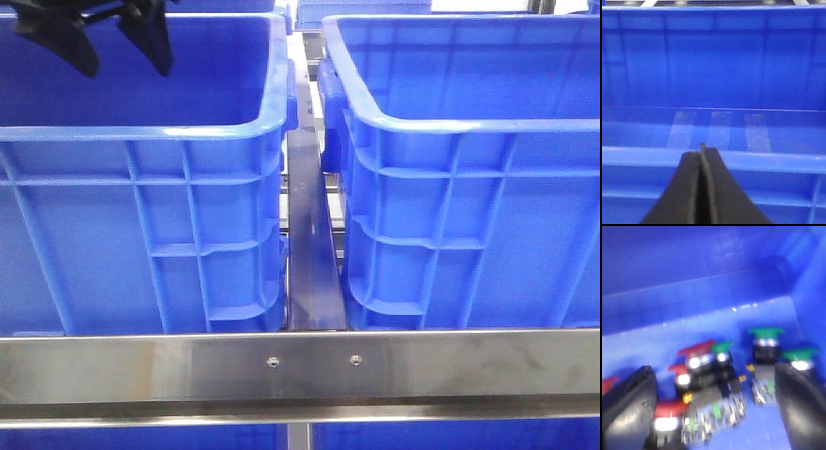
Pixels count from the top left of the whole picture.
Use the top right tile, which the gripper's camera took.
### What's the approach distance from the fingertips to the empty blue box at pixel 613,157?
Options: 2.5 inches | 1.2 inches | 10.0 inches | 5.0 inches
2.5 inches

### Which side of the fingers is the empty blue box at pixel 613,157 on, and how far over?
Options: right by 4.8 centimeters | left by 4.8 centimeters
left by 4.8 centimeters

